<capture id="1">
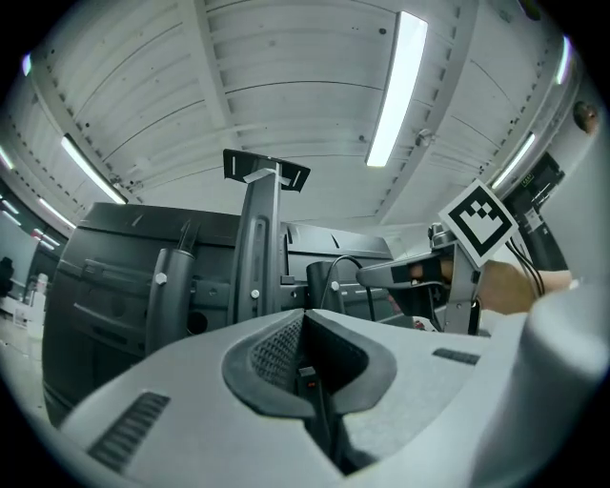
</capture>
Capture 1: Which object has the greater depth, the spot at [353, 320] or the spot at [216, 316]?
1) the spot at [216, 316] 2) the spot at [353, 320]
1) the spot at [216, 316]
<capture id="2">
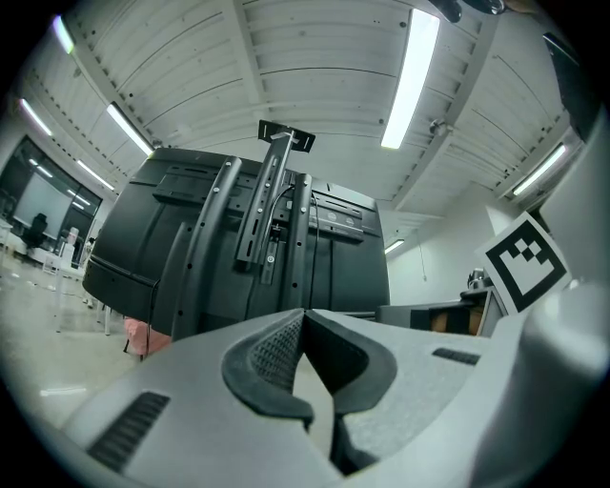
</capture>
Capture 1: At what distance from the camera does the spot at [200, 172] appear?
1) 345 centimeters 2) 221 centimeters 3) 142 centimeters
3) 142 centimeters
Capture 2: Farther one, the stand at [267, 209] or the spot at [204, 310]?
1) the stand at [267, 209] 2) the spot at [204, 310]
1) the stand at [267, 209]
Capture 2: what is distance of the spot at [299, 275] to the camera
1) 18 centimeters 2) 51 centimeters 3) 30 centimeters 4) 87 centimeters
3) 30 centimeters
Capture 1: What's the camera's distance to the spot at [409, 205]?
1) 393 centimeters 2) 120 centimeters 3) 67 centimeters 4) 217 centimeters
4) 217 centimeters
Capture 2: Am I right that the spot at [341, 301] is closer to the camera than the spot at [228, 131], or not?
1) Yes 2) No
1) Yes
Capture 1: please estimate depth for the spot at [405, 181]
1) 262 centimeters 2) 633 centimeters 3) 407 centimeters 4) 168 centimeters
4) 168 centimeters
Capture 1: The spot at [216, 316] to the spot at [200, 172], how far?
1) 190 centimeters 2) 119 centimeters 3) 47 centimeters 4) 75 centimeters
1) 190 centimeters
